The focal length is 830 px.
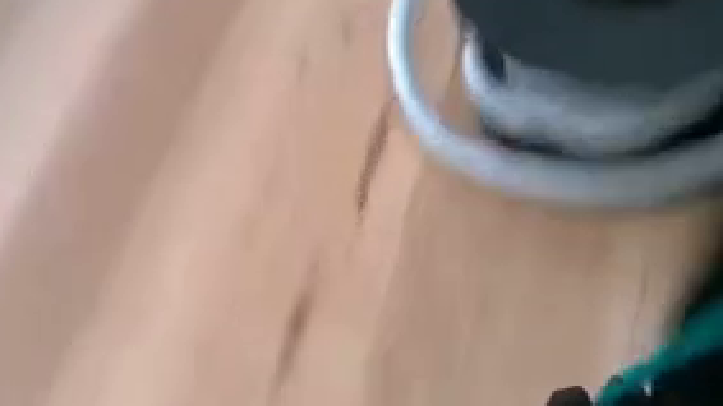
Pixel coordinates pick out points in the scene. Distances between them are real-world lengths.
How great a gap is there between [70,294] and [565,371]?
0.336 feet

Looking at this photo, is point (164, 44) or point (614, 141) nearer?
point (614, 141)

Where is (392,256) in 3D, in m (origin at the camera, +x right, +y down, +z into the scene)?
(0.006, 0.011, 0.166)

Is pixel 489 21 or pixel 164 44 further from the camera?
pixel 164 44

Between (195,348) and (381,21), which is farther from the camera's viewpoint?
(381,21)

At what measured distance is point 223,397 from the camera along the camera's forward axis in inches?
6.23

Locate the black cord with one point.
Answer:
[614,3]

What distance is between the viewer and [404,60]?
0.182m

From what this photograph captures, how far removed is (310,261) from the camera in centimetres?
17.0

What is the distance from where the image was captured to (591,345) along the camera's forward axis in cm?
14.3

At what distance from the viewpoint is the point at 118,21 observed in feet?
0.741

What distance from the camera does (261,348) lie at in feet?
0.532

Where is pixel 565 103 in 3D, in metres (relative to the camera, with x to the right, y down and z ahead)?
(0.038, -0.019, 0.151)

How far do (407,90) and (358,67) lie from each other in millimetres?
21

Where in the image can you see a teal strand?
(719,325)

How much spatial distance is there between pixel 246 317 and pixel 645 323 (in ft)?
0.251

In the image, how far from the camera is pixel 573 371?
0.142m

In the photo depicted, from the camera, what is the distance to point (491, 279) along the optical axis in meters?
0.157

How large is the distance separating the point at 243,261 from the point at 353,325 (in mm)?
29
